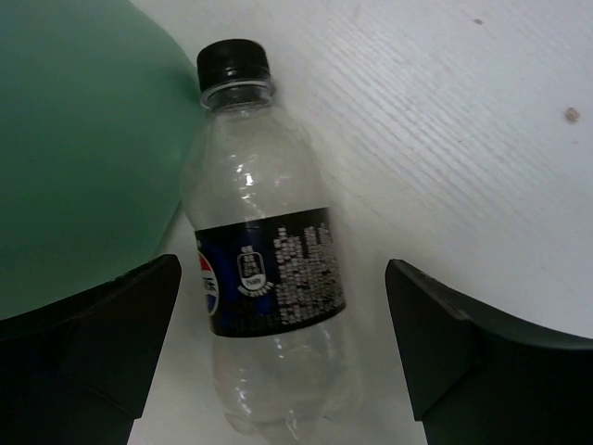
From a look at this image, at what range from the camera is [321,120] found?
0.17 metres

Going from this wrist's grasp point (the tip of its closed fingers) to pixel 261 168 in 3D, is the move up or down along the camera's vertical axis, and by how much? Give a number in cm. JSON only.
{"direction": "up", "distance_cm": 3.7}

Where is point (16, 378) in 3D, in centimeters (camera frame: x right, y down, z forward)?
(-5.1, 2.8, 6.6)

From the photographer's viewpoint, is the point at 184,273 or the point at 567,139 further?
the point at 184,273

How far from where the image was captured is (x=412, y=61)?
0.521 feet

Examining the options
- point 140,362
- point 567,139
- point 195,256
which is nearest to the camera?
point 140,362

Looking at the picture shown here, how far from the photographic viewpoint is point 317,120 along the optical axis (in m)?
0.17

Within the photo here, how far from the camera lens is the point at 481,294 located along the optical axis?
0.16m

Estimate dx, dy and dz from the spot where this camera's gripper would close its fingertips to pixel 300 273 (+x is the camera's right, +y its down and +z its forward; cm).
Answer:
(0.8, -0.1, -2.3)

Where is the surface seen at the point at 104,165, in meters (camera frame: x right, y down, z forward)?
(-0.064, -0.021, 0.120)

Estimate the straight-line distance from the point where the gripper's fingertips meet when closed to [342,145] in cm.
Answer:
6.5

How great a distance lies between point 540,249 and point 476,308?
90 mm

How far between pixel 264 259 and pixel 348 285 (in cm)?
6.5

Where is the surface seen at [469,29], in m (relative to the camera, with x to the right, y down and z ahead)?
(0.073, -0.085, 0.153)

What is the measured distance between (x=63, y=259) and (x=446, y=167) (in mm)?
156

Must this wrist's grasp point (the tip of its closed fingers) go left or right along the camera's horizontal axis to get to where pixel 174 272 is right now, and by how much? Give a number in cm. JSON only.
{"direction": "left", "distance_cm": 4.3}

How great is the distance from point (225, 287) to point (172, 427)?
0.426 ft

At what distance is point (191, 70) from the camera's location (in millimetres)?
163

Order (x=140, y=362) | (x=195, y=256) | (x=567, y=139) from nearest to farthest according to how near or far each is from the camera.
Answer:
(x=140, y=362) < (x=567, y=139) < (x=195, y=256)

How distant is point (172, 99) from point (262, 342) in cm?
10.1

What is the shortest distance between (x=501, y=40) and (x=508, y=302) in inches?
4.46

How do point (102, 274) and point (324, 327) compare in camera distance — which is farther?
point (102, 274)

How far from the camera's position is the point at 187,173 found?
0.465 feet

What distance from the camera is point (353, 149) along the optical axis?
169 millimetres

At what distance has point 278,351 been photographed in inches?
4.96

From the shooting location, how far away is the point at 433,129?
16.0cm

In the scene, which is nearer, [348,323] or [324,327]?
[324,327]
